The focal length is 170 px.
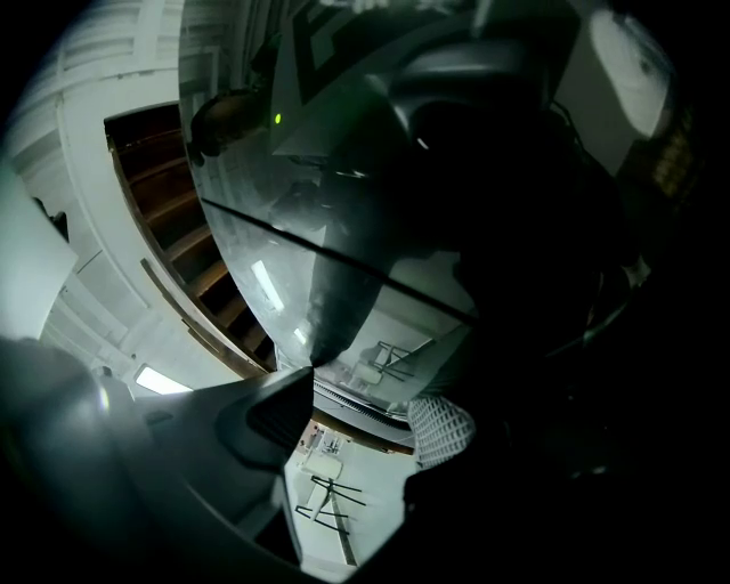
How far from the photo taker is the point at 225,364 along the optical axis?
4.046 ft

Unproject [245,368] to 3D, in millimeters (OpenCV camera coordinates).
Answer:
(-1023, 723, 1265)

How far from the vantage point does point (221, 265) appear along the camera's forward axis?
3.382 ft

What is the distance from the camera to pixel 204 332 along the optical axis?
1154mm

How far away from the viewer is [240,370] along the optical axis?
4.084 feet

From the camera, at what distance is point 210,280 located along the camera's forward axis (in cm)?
92.8

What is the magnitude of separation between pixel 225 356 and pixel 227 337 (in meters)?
0.524

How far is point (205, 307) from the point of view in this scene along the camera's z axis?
87.0 cm

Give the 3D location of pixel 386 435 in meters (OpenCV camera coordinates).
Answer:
(0.100, 0.621, 0.587)

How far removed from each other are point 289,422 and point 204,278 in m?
1.337

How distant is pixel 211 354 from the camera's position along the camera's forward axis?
4.095ft

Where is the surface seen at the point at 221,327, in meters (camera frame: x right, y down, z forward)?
(-0.942, 0.276, 0.956)

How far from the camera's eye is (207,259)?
3.134ft

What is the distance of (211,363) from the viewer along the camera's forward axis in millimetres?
1358
